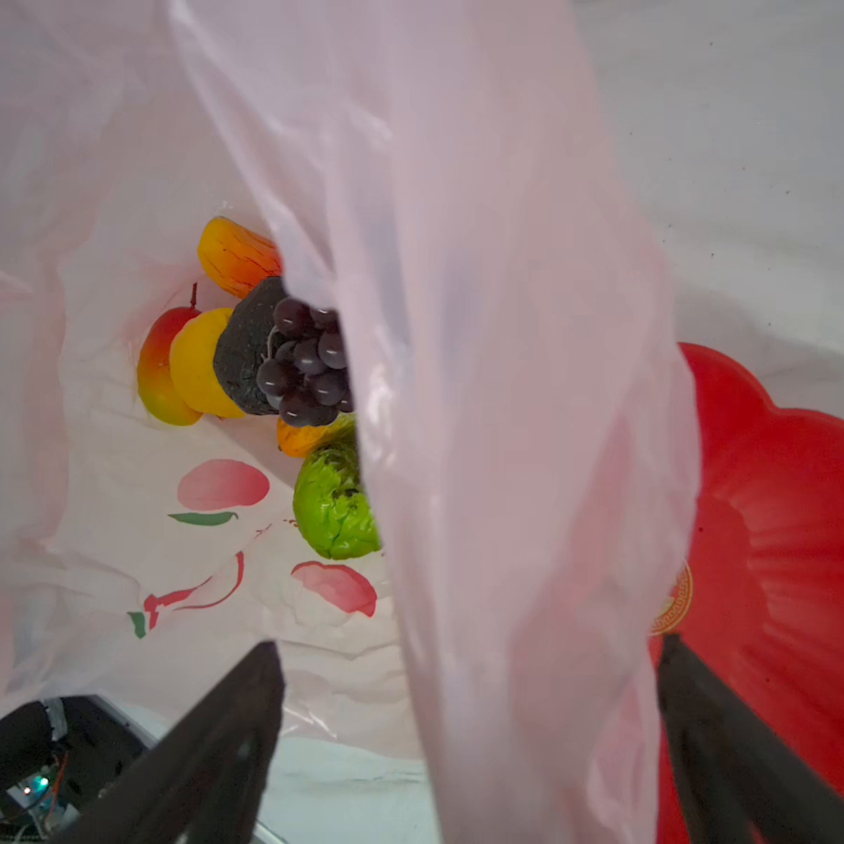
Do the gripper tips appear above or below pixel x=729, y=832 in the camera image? Above.
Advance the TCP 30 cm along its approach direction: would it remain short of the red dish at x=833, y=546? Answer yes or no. No.
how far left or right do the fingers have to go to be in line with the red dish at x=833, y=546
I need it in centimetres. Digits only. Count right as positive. +18.5
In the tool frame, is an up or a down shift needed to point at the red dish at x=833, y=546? down
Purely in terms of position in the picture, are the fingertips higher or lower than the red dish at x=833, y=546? Lower.
